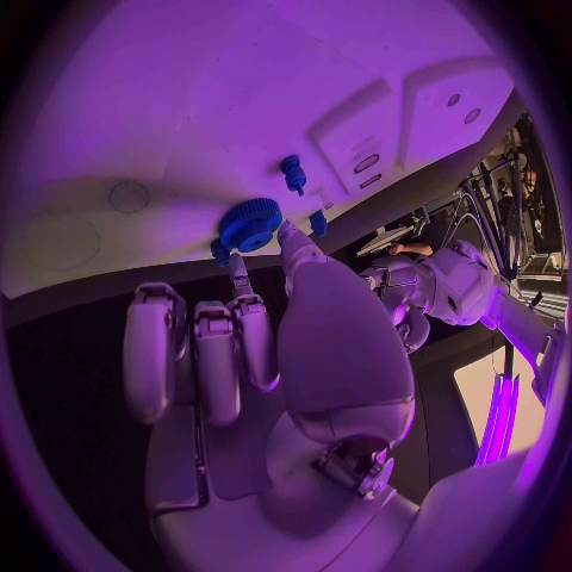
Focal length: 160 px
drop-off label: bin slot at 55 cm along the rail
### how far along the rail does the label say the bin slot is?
55 cm

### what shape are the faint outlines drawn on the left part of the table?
round, like circles

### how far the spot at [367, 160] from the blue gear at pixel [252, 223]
About 0.105 metres.

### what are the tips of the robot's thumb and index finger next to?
they're right next to a blue toothed part on the pale table.

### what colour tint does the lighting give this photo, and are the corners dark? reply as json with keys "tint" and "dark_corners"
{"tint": "purple", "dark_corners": true}

